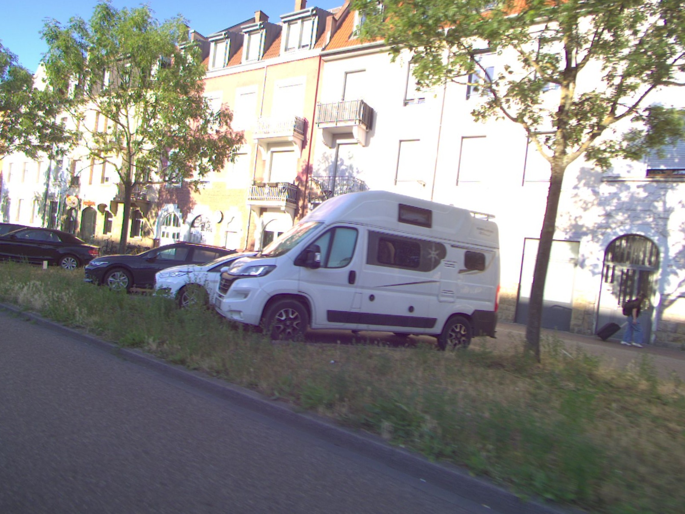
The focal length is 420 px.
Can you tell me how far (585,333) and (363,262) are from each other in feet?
35.0

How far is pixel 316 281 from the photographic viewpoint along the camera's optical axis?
684 cm

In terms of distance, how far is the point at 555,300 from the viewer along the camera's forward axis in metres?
15.0

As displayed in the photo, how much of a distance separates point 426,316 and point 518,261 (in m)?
9.17

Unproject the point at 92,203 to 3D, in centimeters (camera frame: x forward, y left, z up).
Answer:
(3016, 1794, 367)

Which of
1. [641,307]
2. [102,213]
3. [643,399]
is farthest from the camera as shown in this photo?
[102,213]

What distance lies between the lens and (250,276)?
21.7 feet

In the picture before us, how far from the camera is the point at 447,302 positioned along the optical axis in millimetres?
7945

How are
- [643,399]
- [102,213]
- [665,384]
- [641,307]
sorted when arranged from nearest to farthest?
[643,399], [665,384], [641,307], [102,213]

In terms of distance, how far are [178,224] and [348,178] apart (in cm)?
1405

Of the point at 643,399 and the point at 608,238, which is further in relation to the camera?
the point at 608,238

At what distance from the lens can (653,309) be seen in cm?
1351

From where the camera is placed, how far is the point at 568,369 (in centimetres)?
664

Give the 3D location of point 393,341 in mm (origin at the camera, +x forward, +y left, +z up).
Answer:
(8654, -1038, -1677)

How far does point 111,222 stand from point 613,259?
98.7 feet

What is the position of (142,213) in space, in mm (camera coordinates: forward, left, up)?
(27094, 12908, 2726)

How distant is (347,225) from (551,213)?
343cm

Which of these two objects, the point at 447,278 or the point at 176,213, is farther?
the point at 176,213

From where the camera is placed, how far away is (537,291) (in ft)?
23.6

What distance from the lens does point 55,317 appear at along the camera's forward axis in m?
6.72

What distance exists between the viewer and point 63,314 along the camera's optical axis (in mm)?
6847

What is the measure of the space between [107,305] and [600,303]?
1451 cm

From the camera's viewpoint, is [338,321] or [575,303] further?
[575,303]
